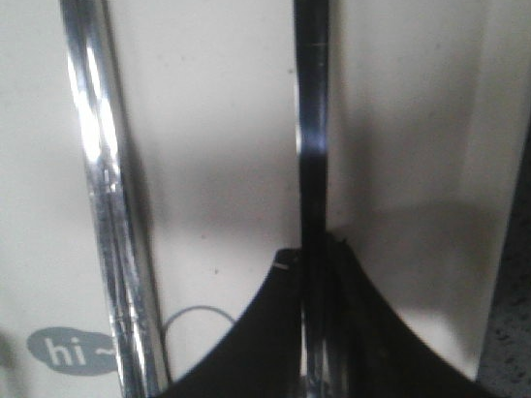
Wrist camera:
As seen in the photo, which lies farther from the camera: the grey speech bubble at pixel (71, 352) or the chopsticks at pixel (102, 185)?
The grey speech bubble.
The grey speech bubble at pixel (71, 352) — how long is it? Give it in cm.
Around 2.8 centimeters.
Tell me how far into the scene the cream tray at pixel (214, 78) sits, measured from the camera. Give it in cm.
Around 11.4 centimeters.
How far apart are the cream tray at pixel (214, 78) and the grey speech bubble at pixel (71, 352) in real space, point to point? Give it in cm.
Around 9.8 centimeters.
